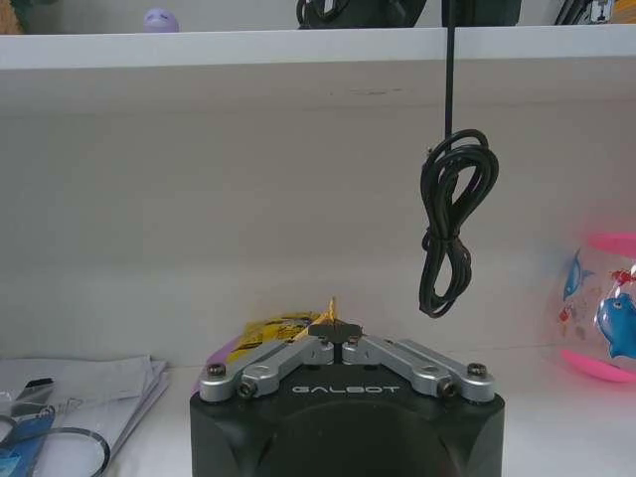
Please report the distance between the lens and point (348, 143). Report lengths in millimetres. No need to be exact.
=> 469
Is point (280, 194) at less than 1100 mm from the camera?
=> Yes.
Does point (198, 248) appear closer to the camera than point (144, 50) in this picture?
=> No.
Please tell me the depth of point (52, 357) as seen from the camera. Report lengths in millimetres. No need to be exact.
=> 513
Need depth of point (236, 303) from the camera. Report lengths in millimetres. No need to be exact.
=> 509
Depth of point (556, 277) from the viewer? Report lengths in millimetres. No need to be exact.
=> 521
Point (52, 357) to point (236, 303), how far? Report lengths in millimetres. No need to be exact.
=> 257
